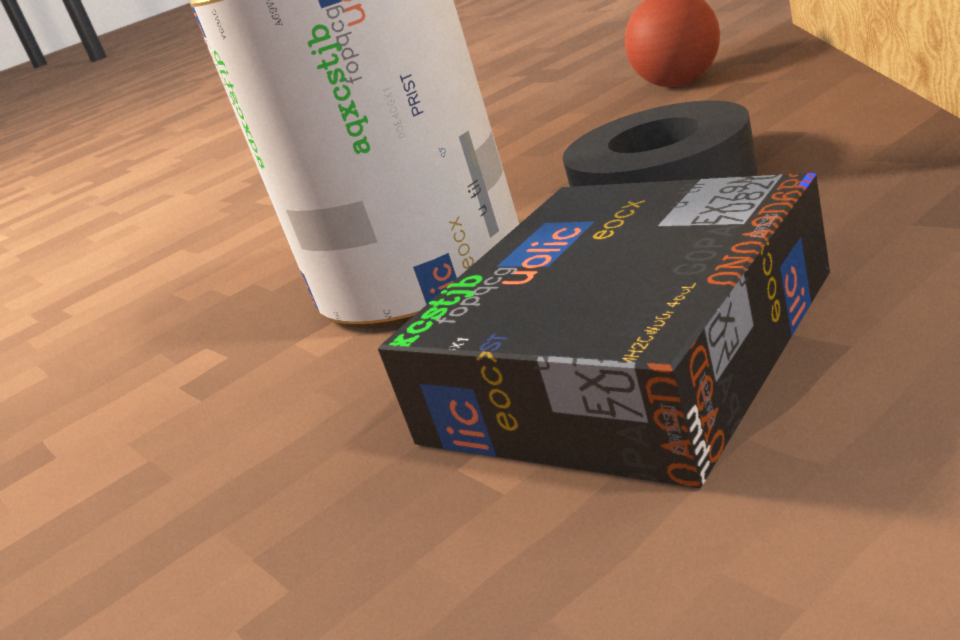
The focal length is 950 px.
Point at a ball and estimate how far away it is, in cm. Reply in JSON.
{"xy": [672, 40], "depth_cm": 41.2}
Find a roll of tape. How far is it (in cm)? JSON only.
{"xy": [659, 128], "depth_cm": 34.1}
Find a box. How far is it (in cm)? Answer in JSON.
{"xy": [617, 326], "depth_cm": 19.2}
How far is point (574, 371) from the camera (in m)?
0.19
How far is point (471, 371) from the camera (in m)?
0.20
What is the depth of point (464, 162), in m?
0.28
